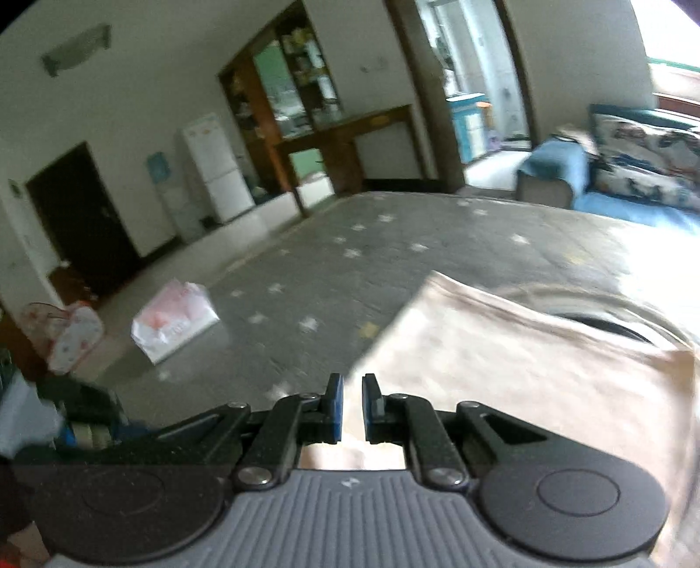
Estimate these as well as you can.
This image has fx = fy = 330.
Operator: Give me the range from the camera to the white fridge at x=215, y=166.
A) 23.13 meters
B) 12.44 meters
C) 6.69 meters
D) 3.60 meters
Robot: D
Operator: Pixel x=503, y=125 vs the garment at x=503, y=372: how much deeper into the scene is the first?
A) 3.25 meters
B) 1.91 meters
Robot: A
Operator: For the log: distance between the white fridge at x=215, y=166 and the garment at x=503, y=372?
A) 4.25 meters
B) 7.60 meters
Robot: A
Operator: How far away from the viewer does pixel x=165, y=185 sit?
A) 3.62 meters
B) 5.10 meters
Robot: A
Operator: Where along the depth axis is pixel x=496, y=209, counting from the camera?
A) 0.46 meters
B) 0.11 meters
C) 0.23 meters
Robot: A
